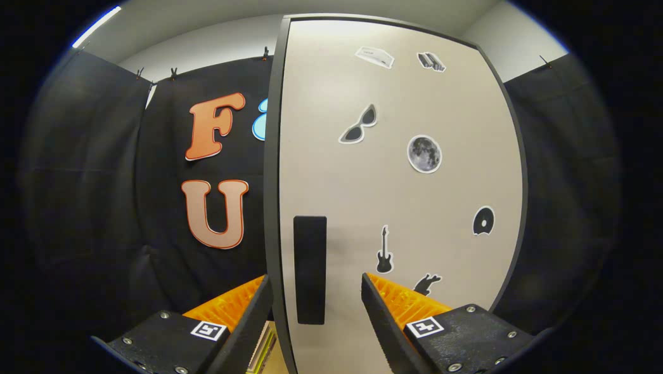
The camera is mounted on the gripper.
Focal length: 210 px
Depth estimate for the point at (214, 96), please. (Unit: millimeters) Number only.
764

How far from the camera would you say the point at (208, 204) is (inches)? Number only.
27.8

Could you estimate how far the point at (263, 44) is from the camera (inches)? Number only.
33.4

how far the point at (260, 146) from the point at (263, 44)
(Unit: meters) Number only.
0.753

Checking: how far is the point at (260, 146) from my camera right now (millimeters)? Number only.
731

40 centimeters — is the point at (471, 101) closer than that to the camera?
Yes.

